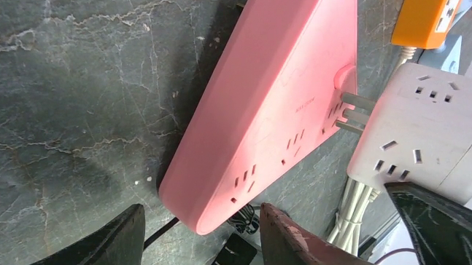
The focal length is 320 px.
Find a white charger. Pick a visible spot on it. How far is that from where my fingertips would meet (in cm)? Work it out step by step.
Where the fingertips would meet: pixel (200, 208), depth ≈ 14.9 cm
White charger: pixel (435, 140), depth ≈ 14.7 cm
Forward = object depth - fingertip depth = 14.7 - 14.9 = -0.2 cm
Right of the fingertips ≈ 11.0 cm
Down from the fingertips ≈ -3.2 cm
Straight-line distance = sqrt(forward^2 + right^2 + down^2) = sqrt((-0.2)^2 + 11.0^2 + (-3.2)^2) = 11.5 cm
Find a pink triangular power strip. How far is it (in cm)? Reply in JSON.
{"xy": [271, 106], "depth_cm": 13.6}
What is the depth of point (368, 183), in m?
0.175
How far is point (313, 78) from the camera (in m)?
0.150
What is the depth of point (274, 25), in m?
0.123
